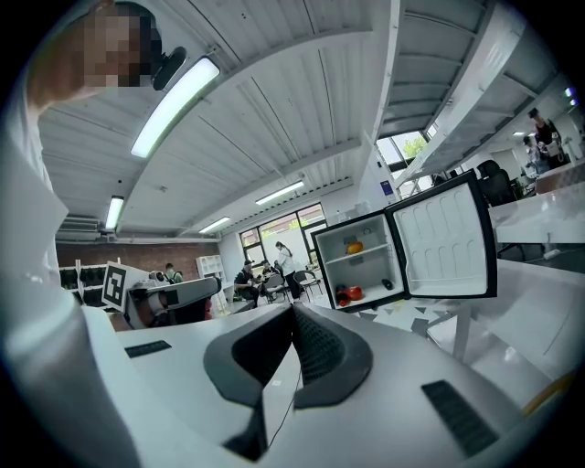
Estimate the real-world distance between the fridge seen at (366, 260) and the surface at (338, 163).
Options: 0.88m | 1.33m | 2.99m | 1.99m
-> 2.99m
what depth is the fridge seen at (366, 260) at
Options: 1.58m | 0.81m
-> 0.81m
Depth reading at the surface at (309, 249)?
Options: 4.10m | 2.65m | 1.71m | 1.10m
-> 4.10m
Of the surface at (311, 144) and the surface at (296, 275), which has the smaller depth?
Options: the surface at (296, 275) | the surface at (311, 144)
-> the surface at (311, 144)
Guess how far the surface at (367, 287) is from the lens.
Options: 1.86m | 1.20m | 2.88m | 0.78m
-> 0.78m
